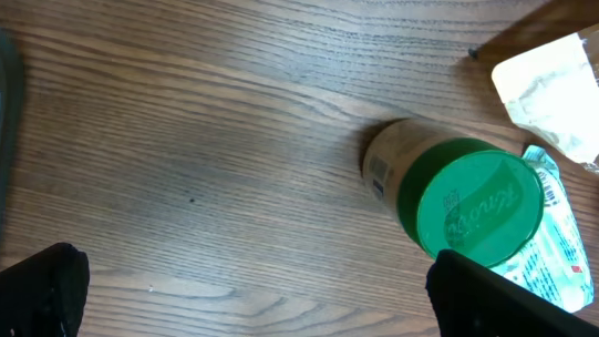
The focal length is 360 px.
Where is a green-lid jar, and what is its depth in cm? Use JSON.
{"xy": [458, 189], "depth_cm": 17.5}
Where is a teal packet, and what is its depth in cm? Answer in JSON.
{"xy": [547, 266], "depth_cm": 24.8}
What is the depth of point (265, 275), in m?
0.274
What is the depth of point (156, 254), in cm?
26.6
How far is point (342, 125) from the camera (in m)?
0.251
